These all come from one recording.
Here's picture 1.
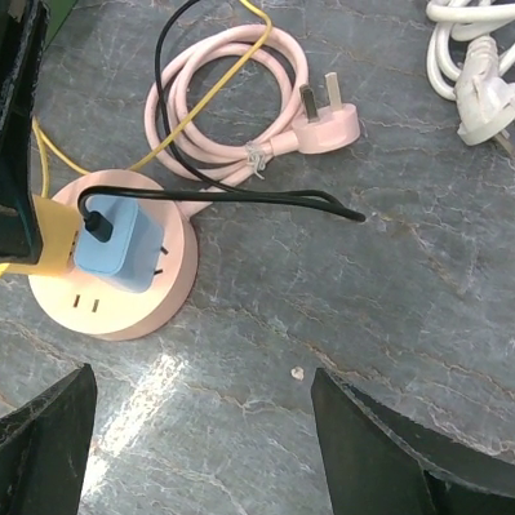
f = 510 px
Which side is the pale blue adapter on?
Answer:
left
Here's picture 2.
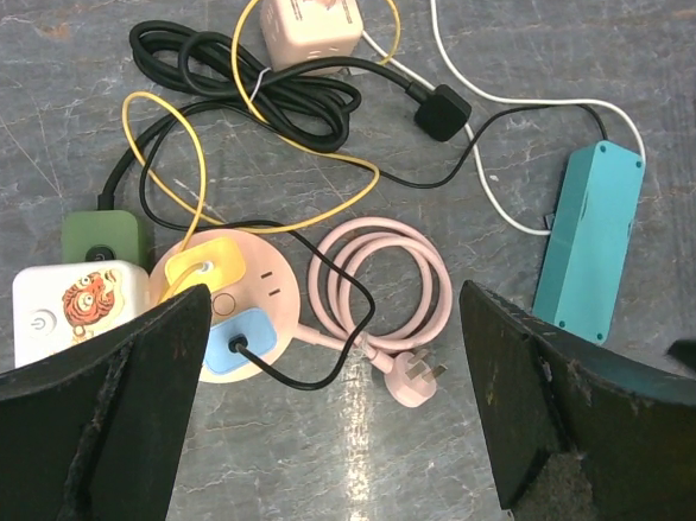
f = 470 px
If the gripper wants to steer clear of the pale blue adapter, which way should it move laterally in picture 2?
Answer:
left
